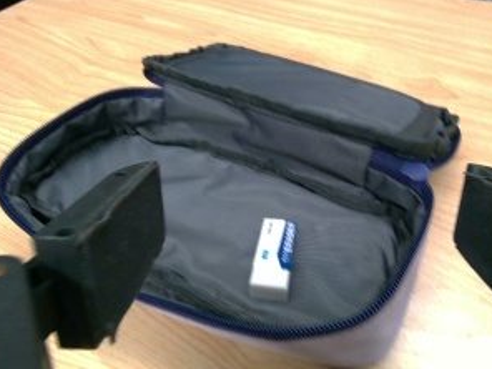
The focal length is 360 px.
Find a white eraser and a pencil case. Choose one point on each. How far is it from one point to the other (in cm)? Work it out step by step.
White eraser: pixel (270, 280), depth ≈ 17.7 cm
Pencil case: pixel (281, 140), depth ≈ 21.8 cm
Offset across the image ≈ 7.2 cm
Depth offset = 21.8 - 17.7 = 4.1 cm
Distance = √(offset across the image² + depth offset²) = √(7.2² + 4.1²) = 8.3 cm
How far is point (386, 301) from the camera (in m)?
0.133
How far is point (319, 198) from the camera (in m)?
0.212
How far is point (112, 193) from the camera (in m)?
0.073
